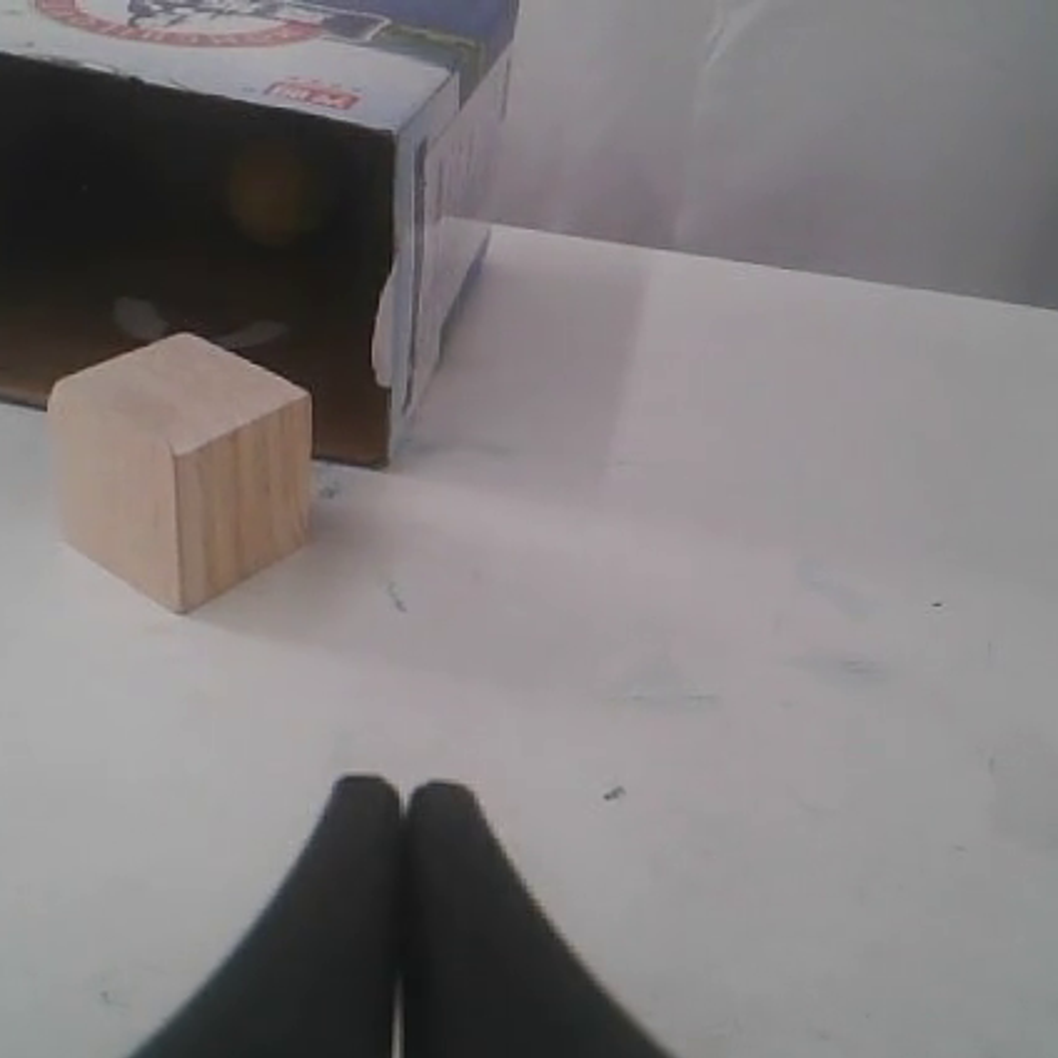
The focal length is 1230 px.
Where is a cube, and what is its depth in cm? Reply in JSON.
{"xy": [175, 462], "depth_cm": 36.5}
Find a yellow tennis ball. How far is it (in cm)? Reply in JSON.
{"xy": [270, 190], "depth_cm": 62.6}
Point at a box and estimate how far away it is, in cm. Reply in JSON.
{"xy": [447, 215], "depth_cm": 50.6}
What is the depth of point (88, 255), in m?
0.62
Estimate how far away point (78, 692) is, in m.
0.36
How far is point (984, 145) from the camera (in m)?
0.70
